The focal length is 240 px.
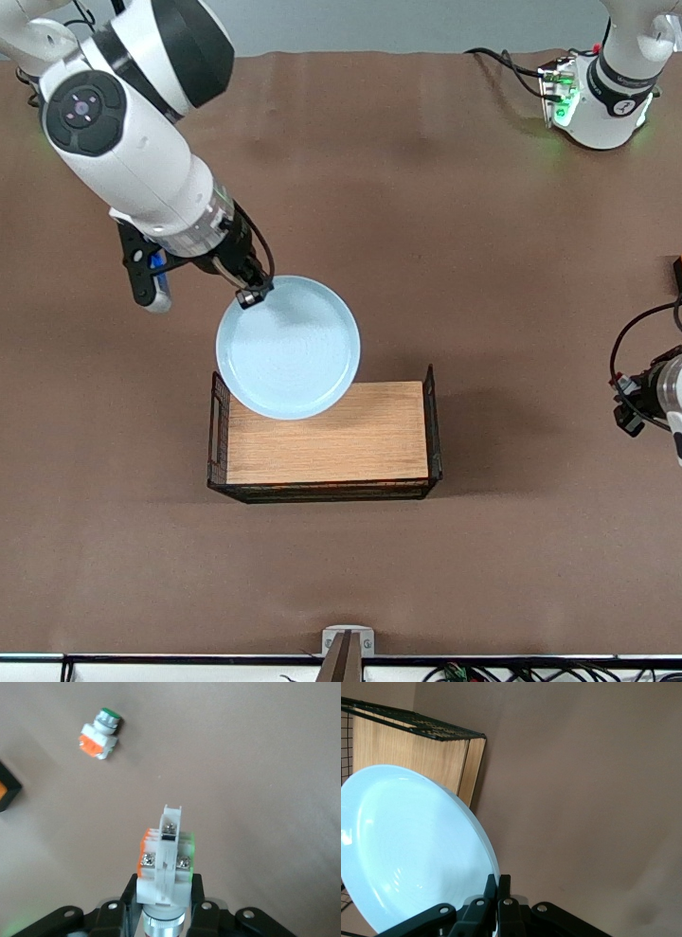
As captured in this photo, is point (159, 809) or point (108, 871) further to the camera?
point (108, 871)

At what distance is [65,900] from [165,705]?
1.305ft

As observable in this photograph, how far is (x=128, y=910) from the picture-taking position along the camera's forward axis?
125 mm

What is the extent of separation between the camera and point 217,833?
34.1 centimetres

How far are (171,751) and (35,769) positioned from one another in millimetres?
231

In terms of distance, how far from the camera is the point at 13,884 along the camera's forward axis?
493mm

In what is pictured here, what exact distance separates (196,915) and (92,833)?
323 millimetres

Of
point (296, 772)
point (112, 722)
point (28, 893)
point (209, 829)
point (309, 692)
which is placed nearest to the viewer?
point (309, 692)

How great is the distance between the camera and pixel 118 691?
319mm

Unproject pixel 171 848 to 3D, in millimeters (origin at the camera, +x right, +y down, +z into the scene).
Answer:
(1, 20, 125)

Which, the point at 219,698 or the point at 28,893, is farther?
the point at 28,893

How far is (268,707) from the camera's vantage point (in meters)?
0.276

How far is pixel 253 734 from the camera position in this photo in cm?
29.0

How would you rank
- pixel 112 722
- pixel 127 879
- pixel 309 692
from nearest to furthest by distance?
pixel 309 692 < pixel 112 722 < pixel 127 879

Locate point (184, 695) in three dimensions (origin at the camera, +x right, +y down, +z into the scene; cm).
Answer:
(1.7, -14.4, 29.9)

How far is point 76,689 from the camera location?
334 millimetres

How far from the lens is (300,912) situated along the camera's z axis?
344 mm

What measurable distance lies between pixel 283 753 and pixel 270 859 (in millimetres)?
146

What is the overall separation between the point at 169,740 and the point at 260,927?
0.873ft

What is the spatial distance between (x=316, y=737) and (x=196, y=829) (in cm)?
19.2

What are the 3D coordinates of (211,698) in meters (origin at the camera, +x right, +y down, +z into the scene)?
(0.051, -0.137, 0.291)

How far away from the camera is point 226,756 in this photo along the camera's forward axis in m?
0.307

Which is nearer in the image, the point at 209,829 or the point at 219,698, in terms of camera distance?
the point at 219,698
